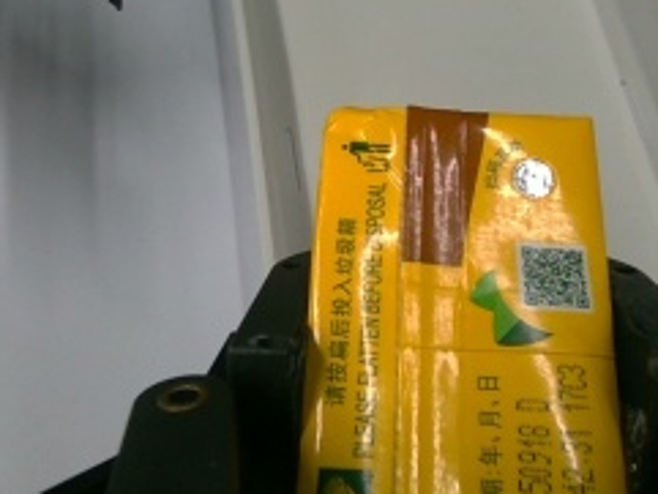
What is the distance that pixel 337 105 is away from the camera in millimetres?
307

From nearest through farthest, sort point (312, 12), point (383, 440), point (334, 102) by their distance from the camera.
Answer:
point (383, 440) < point (334, 102) < point (312, 12)

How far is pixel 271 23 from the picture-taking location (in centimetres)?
32.1

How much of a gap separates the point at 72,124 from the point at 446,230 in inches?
10.90

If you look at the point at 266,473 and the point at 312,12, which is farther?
the point at 312,12

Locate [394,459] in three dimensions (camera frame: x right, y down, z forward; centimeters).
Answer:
(0.8, 2.6, 7.2)

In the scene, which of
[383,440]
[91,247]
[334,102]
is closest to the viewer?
[383,440]

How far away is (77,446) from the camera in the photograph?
256 millimetres

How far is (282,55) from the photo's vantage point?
31.7cm

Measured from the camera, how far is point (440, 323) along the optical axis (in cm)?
7.7

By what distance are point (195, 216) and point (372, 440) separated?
231mm

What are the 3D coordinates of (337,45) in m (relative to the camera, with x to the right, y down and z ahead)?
(0.005, -0.109, 0.322)

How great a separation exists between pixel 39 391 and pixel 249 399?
22.7cm

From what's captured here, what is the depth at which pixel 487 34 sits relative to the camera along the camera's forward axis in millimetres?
319

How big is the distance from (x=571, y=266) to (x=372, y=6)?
28.7cm

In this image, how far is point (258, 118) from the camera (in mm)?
264

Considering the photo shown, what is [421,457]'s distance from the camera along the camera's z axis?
0.072 meters

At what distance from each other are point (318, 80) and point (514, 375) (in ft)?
0.862

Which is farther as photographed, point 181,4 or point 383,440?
point 181,4

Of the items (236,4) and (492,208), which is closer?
(492,208)

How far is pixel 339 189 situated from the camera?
0.281ft

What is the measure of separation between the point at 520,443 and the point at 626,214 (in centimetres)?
23.9

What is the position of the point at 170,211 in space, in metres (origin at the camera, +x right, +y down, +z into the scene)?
(-0.074, -0.017, 0.292)
